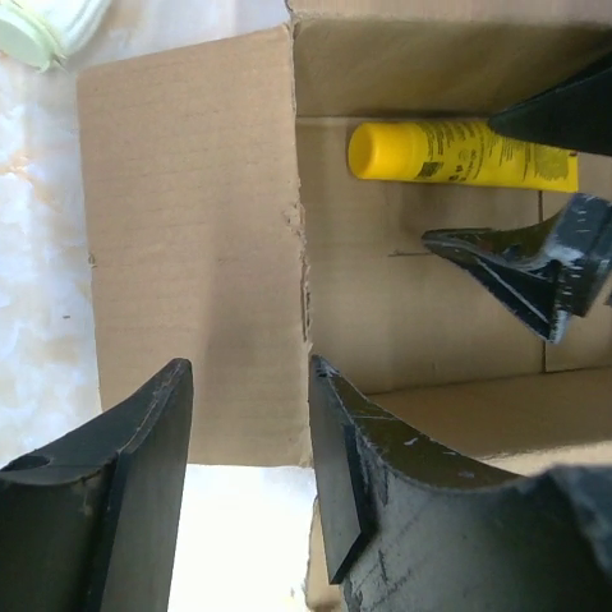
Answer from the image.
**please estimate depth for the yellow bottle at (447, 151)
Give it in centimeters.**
25.2 cm.

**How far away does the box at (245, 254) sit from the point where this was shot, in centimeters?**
17.2 cm.

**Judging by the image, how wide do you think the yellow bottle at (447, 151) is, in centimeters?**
3.1 cm.

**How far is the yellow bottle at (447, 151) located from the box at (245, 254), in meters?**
0.144 m.

